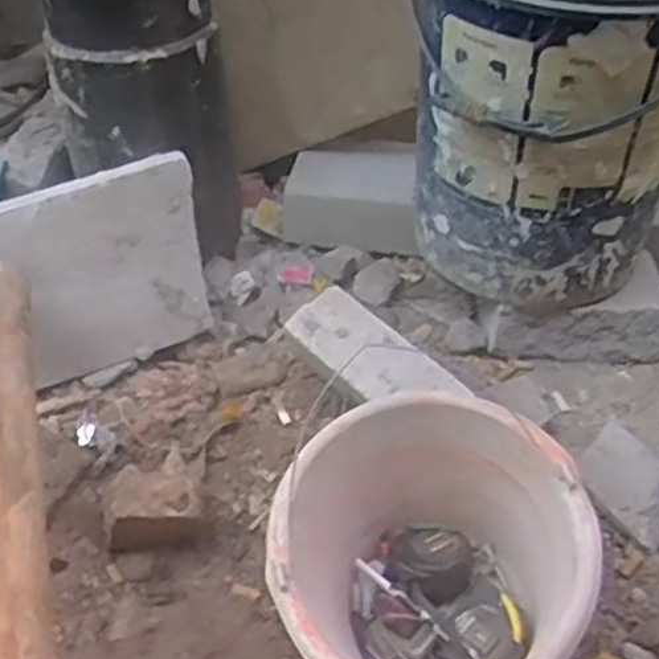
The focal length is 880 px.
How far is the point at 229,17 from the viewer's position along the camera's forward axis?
115.3 cm

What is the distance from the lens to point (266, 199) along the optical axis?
115.0 centimetres

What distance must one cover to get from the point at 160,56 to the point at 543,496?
0.585m

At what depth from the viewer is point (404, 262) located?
1.093 meters

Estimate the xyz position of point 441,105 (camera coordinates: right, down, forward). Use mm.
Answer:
(105, -211, 822)

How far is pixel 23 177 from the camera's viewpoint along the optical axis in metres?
1.025

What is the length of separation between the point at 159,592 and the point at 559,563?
35.8 cm

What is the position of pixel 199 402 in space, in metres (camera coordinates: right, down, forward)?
(-0.135, 0.075, 0.921)

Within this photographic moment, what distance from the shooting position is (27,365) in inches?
31.23

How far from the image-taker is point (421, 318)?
1.014 meters

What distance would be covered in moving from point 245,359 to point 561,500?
383mm

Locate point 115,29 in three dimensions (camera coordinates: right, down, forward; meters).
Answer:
(-0.222, -0.311, 0.898)

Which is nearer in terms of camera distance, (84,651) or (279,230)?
(84,651)

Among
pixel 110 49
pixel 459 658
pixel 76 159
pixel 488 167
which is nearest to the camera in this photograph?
pixel 459 658

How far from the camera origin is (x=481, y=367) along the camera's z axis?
38.22 inches

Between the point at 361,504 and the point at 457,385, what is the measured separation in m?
0.139

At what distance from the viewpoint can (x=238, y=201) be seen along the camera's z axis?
113.8 centimetres

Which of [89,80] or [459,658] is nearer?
[459,658]

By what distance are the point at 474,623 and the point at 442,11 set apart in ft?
1.726

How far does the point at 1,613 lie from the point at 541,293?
586 millimetres

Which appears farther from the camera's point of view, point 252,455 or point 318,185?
point 318,185

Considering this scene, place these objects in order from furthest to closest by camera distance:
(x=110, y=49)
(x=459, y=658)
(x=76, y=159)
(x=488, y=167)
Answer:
(x=76, y=159) > (x=110, y=49) > (x=488, y=167) > (x=459, y=658)

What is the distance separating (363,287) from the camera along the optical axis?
1038 millimetres
